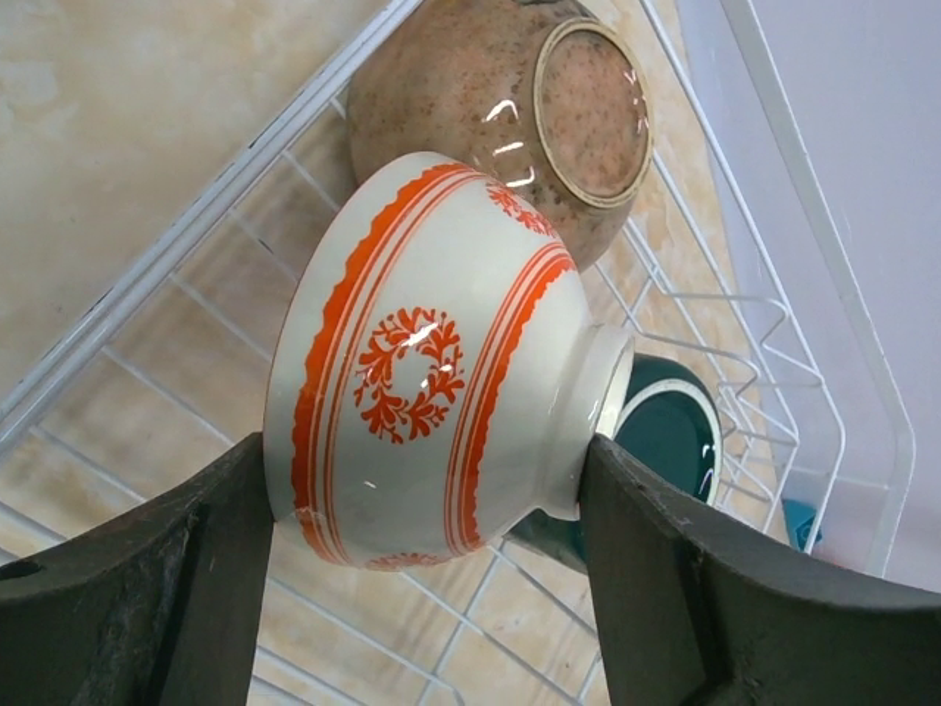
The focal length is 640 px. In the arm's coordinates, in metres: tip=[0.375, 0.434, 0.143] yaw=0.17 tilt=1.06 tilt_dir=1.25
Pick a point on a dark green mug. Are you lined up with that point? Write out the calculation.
Dark green mug: pixel (666, 434)
Where the gripper would land, going straight down: (431, 444)
Error right in the image ~ 0.111 m
Error up in the image ~ -0.006 m
Image right, in the arm's axes = (cos(yaw), sin(yaw)) = (cos(0.17), sin(0.17)) = (0.986, 0.169)
Image up, in the arm's axes = (-sin(yaw), cos(yaw)) = (-0.169, 0.986)
Move = error right * image right + error up * image up = 0.111 * (0.986, 0.169) + (-0.006) * (-0.169, 0.986) = (0.110, 0.013) m
Target = tip + move = (0.375, 0.434) + (0.110, 0.013) = (0.485, 0.447) m
Length of the move = sqrt(0.110**2 + 0.013**2) = 0.111 m
Lined up (within 0.02 m)? 0.111 >= 0.02, so no
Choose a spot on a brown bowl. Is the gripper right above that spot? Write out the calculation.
Brown bowl: pixel (497, 84)
Where the gripper would land, going straight down: (431, 444)
Error right in the image ~ 0.052 m
Error up in the image ~ 0.111 m
Image right, in the arm's axes = (cos(yaw), sin(yaw)) = (cos(0.17), sin(0.17)) = (0.986, 0.169)
Image up, in the arm's axes = (-sin(yaw), cos(yaw)) = (-0.169, 0.986)
Move = error right * image right + error up * image up = 0.052 * (0.986, 0.169) + 0.111 * (-0.169, 0.986) = (0.033, 0.118) m
Target = tip + move = (0.375, 0.434) + (0.033, 0.118) = (0.408, 0.552) m
Length of the move = sqrt(0.033**2 + 0.118**2) = 0.123 m
Lined up (within 0.02 m)? 0.123 >= 0.02, so no
